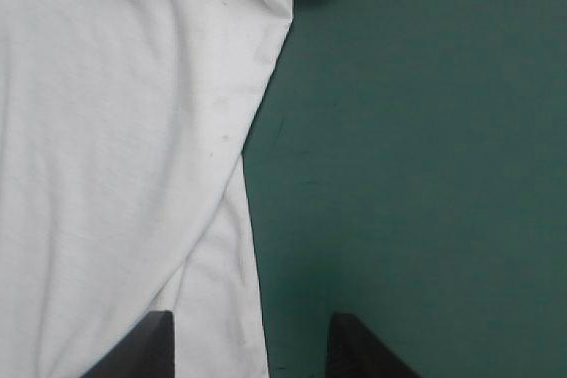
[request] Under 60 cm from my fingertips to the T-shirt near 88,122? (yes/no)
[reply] Yes.
